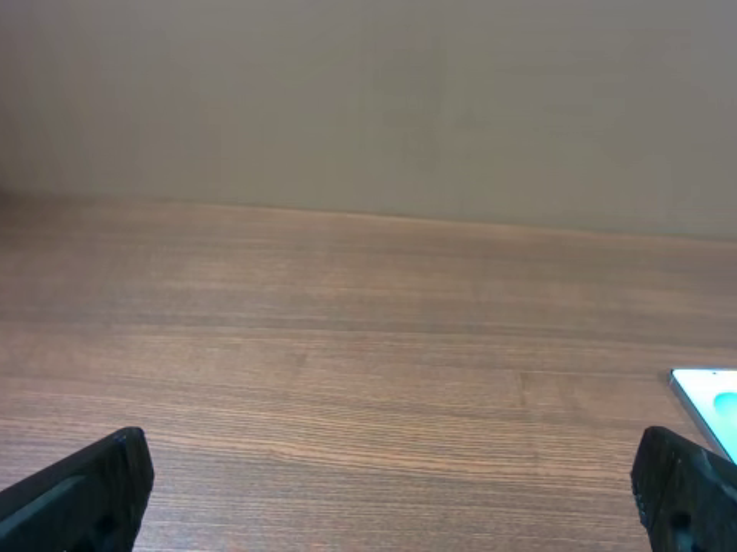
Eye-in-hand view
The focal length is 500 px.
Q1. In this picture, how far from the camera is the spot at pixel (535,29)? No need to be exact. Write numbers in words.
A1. five hundred eleven millimetres

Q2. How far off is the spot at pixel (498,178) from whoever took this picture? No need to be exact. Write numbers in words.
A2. five hundred ninety-seven millimetres

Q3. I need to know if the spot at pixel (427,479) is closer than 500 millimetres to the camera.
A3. yes

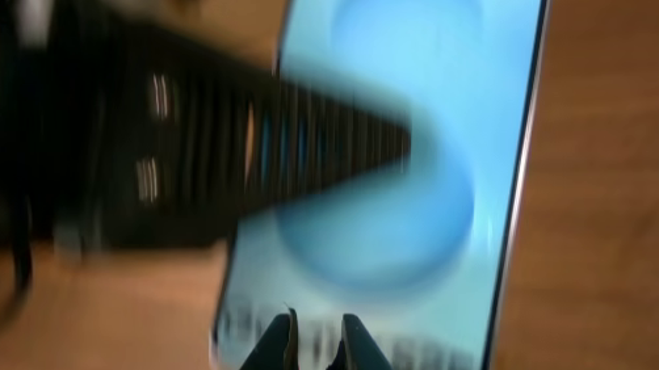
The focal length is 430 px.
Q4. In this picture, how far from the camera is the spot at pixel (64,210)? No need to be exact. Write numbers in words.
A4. ninety-seven millimetres

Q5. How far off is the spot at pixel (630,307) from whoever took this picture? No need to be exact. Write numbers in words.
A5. two hundred ninety-two millimetres

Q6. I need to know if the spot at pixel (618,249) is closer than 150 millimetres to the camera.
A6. no

